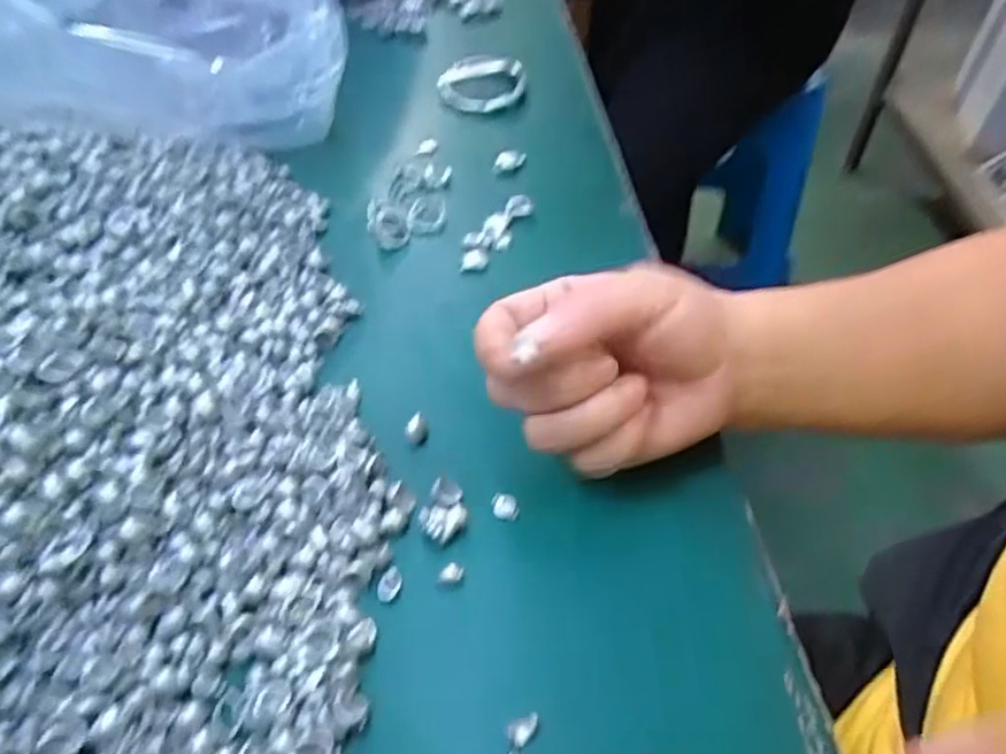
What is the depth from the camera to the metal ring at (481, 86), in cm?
50.7
